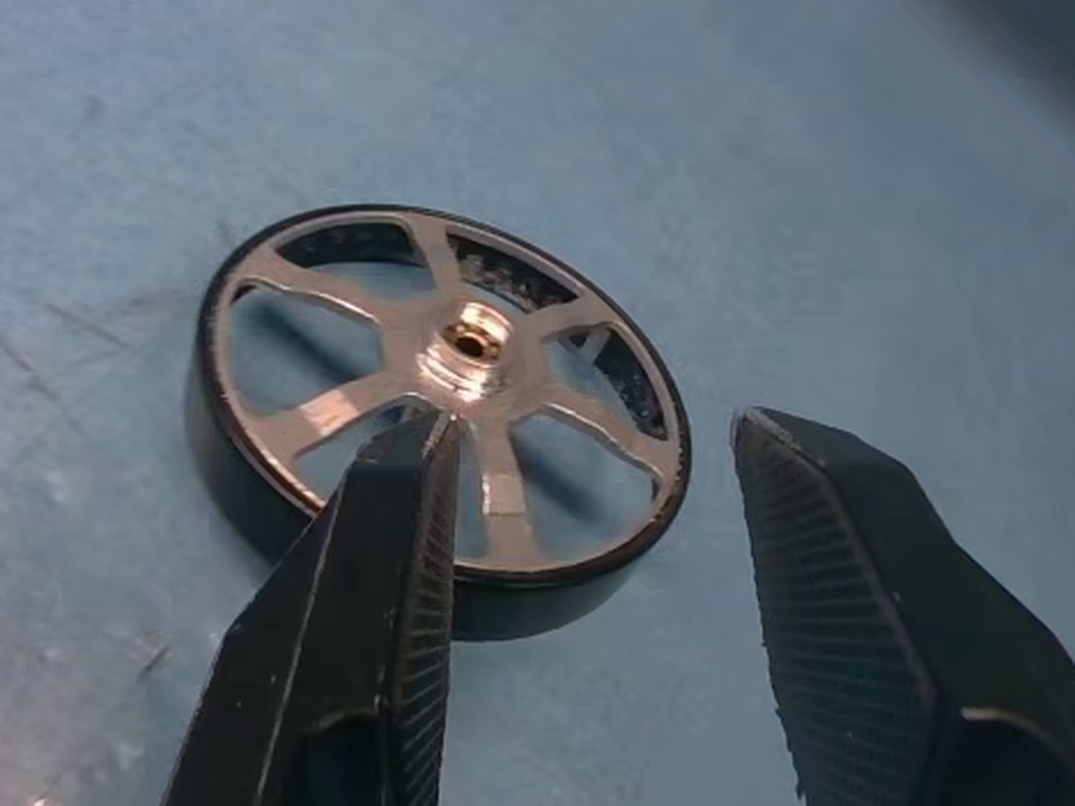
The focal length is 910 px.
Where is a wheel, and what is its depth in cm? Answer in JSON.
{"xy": [474, 345], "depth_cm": 15.1}
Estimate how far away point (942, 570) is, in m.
0.068
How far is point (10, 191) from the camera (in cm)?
16.2
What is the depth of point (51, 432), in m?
0.144
